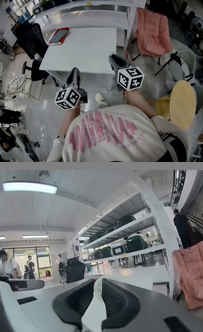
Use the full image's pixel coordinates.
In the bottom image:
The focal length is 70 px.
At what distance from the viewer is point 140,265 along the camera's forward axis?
10.006 feet

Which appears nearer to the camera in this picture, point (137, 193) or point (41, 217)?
point (137, 193)

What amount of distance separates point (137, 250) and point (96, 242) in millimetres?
890

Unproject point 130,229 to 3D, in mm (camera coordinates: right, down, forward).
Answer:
(603, -423, 1271)

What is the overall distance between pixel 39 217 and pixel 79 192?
190.6 cm

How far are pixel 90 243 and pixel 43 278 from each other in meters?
4.087

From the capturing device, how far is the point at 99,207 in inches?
82.49

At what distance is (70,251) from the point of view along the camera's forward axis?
4.814 metres

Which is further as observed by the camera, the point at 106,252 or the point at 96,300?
the point at 106,252

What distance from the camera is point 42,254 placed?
12.035 ft

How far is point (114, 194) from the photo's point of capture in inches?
63.30

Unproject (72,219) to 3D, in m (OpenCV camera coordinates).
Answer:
(-1.357, -1.453, 2.733)

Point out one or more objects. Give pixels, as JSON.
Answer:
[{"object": "tape", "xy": [97, 292]}]

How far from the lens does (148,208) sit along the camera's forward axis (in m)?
1.150

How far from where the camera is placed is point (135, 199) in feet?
3.083

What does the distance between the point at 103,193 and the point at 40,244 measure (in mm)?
4942

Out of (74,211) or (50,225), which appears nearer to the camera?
(74,211)

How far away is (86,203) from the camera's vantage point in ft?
6.141
